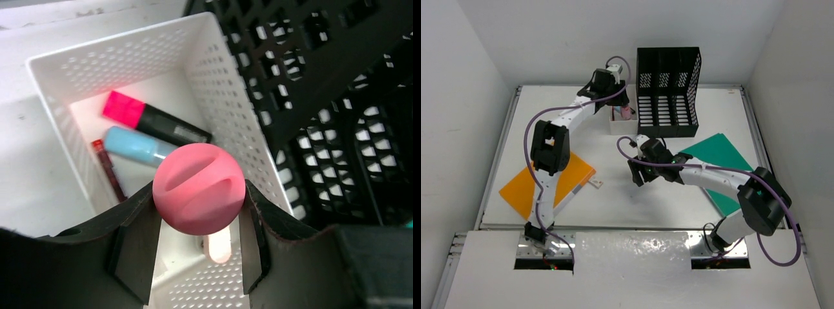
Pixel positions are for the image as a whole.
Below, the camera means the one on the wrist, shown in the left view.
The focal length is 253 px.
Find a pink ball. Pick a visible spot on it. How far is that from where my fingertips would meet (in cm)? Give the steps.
Where the fingertips would meet: at (198, 185), depth ≈ 14.9 cm
Pink ball: at (199, 188), depth ≈ 10.3 cm
Forward = object depth - fingertip depth = 10.3 - 14.9 = -4.6 cm
Right of the fingertips ≈ 0.2 cm
Down from the fingertips ≈ -0.4 cm
Distance = √(forward² + right² + down²) = √((-4.6)² + 0.2² + (-0.4)²) = 4.6 cm
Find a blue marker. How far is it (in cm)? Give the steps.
Location: (136, 145)
Opposite edges: (134, 160), (143, 134)
Size in pixels = √((143 - 134)² + (160 - 134)²) = 28 px
Actual size ≈ 2.6 cm
Distance = focal length · actual size / size in pixels = 253 · 2.6 / 28 = 23.5 cm
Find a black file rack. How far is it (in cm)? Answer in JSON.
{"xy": [322, 96], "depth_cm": 11.9}
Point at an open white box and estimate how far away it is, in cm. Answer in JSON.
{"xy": [219, 84], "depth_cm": 20.3}
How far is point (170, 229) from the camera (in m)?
0.25
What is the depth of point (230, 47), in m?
0.17
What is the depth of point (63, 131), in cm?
15.6
